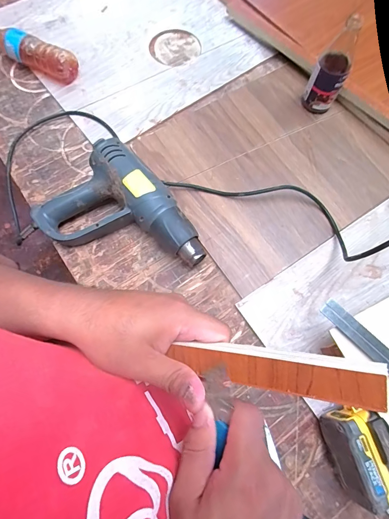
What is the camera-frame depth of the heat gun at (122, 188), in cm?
52.4
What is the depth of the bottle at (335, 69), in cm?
58.2
